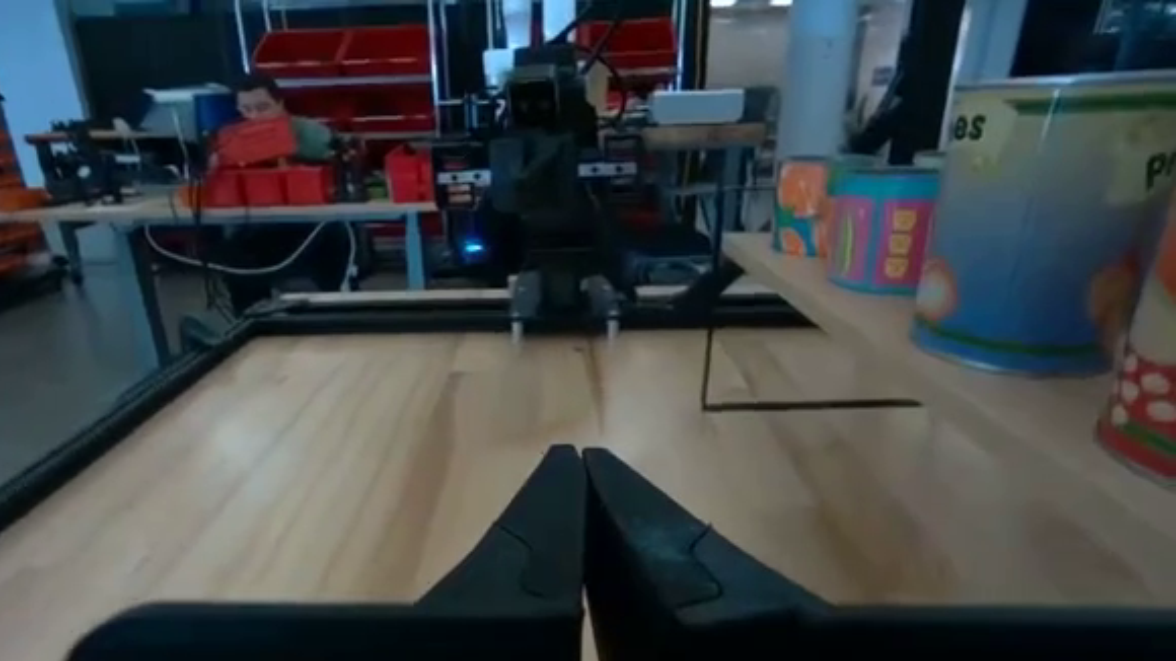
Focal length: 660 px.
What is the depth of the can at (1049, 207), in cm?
21.2
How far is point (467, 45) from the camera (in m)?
3.63
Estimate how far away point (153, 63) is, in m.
4.19
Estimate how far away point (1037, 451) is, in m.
0.19
